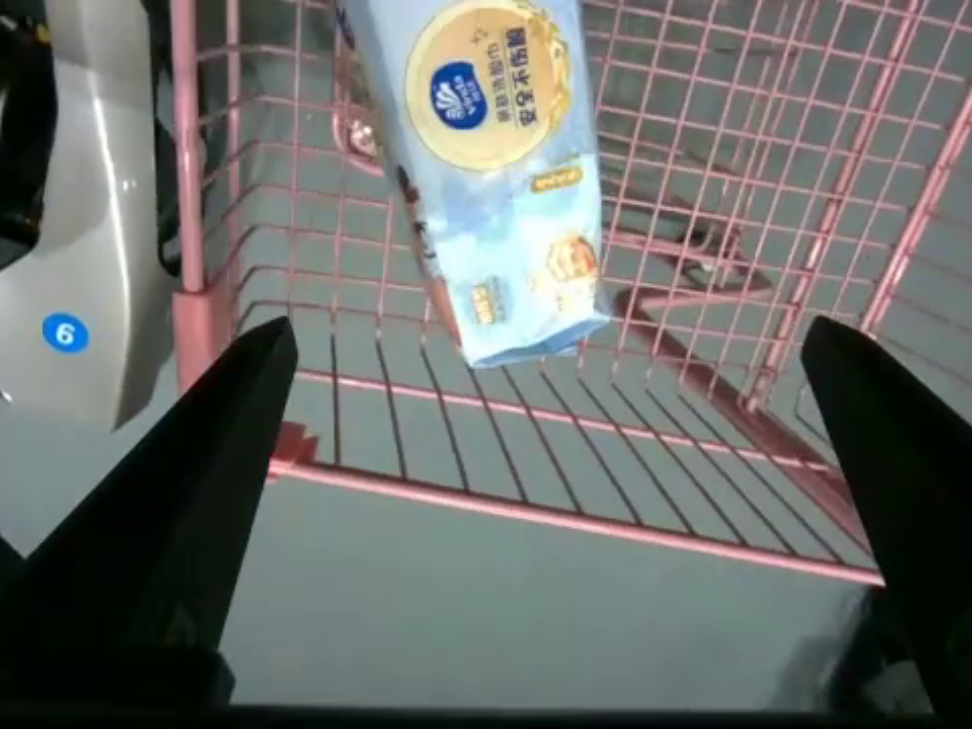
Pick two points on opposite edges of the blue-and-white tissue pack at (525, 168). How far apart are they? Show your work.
True size ~ 7.5 cm
Edges: (401, 185), (598, 159)
Apparent size = sqrt((598 - 401)**2 + (185 - 159)**2) = 199 px
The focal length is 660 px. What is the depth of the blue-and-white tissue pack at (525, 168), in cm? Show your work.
Depth = focal length * true size / apparent size = 660 * 7.5 / 199 = 24.9 cm
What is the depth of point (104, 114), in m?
0.648
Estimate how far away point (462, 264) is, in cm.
25.6
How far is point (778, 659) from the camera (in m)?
1.525
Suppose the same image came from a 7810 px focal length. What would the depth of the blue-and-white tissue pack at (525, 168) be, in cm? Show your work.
Depth = focal length * true size / apparent size = 7810 * 7.5 / 199 = 294.3 cm
